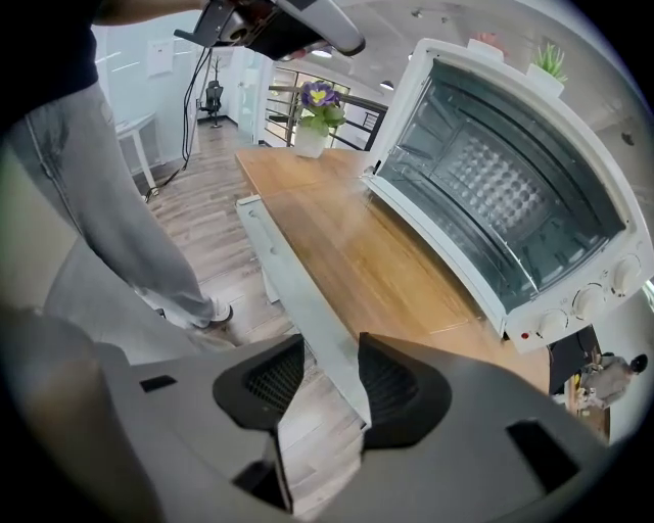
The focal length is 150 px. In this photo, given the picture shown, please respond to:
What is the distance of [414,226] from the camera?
0.21 meters

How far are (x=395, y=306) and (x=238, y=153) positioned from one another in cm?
37.0

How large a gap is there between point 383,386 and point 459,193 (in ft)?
1.50

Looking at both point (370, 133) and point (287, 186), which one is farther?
point (370, 133)

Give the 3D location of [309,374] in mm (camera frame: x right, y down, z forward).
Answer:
(-116, 575, 672)

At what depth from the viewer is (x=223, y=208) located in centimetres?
109.7

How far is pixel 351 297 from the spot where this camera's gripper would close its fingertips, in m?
0.04

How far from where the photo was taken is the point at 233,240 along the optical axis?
0.97 meters

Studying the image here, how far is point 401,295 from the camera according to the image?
15.6 centimetres

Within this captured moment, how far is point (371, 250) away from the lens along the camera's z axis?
0.18 m

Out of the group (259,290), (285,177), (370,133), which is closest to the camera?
(285,177)

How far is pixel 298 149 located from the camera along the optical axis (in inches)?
10.93

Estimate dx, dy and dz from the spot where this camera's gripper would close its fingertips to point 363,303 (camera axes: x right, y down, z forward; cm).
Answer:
(3.6, -1.3, 3.2)

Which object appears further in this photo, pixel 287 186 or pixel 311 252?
pixel 287 186

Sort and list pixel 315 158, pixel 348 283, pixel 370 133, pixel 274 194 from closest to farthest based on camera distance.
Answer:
1. pixel 348 283
2. pixel 274 194
3. pixel 315 158
4. pixel 370 133

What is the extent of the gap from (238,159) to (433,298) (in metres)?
0.38

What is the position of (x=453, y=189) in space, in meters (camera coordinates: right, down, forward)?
(0.317, -0.186, 0.322)

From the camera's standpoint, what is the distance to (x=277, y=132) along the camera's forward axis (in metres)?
2.10

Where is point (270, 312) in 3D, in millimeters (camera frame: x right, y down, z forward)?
(-344, 288, 805)

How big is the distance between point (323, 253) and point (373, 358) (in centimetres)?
10.7

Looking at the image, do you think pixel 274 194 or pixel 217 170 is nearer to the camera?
pixel 274 194

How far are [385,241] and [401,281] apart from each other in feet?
0.20

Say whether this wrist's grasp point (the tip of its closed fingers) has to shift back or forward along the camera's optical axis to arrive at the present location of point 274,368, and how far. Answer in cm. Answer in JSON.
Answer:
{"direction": "back", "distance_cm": 3.9}

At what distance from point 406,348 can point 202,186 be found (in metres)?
1.89

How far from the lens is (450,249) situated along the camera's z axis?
19.3 centimetres

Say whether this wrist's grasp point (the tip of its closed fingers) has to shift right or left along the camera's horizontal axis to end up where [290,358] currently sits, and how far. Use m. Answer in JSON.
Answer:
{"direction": "left", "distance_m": 0.019}

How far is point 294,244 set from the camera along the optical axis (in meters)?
0.16
